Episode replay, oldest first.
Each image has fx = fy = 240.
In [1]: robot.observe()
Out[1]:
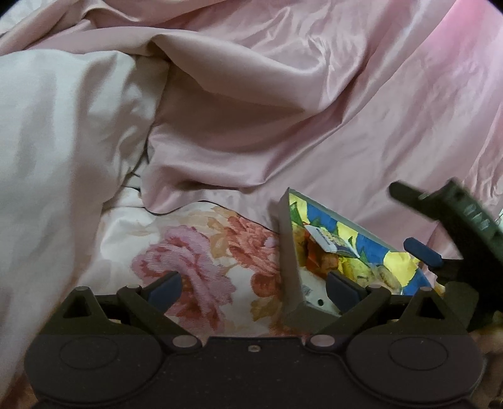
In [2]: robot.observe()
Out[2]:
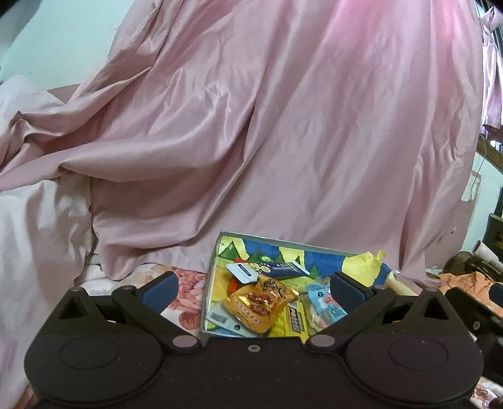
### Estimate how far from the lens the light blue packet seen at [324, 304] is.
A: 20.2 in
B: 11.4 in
B

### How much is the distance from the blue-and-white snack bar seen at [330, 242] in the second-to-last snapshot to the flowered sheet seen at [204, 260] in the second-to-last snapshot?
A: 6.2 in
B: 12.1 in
A

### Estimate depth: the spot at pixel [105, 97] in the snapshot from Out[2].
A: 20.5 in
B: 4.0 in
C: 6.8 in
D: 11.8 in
D

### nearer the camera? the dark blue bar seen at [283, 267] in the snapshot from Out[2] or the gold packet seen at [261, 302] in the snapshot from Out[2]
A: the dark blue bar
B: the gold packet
B

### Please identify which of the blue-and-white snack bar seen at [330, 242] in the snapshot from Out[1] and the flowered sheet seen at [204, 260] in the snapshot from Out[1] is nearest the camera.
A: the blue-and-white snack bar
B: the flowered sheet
B

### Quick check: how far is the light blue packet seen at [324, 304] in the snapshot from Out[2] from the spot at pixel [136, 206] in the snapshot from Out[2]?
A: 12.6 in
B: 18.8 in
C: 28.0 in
A

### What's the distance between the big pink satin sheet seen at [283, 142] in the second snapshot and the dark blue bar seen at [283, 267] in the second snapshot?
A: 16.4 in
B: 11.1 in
B

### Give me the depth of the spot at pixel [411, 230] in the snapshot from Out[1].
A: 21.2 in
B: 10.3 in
A

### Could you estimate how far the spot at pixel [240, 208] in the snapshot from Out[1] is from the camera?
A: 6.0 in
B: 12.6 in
B

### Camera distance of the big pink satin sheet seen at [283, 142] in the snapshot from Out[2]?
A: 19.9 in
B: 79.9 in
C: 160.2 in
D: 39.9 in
A

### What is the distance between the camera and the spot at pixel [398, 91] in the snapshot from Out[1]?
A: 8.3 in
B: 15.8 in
B

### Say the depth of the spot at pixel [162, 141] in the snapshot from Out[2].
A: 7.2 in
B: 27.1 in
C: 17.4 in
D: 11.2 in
D

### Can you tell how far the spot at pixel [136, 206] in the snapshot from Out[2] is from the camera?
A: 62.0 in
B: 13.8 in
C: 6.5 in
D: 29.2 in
B

